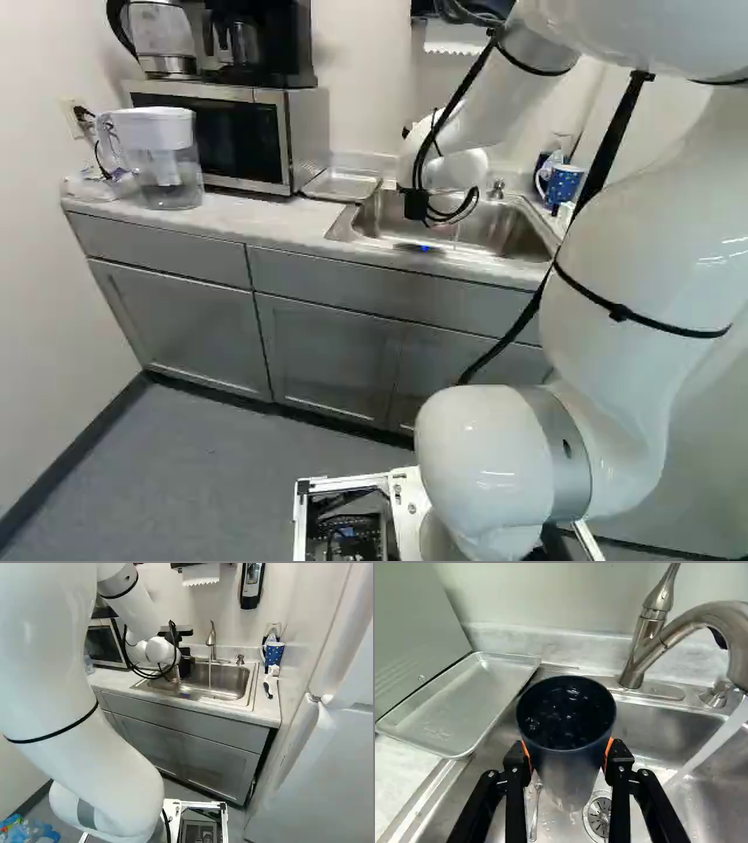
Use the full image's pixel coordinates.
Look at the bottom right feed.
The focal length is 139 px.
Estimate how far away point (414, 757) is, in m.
0.228
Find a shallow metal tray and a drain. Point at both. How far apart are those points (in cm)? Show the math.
Shallow metal tray: at (456, 709), depth ≈ 28.8 cm
Drain: at (600, 817), depth ≈ 34.9 cm
Offset in the image plane ≈ 41.7 cm
Depth offset = 34.9 − 28.8 = 6.1 cm
Total distance = √(offset in the image plane² + depth offset²) = √(41.7² + 6.1²) = 42.1 cm
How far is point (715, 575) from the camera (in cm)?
25.0
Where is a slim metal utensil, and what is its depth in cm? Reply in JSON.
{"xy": [536, 810], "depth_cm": 34.4}
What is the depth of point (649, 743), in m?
0.366
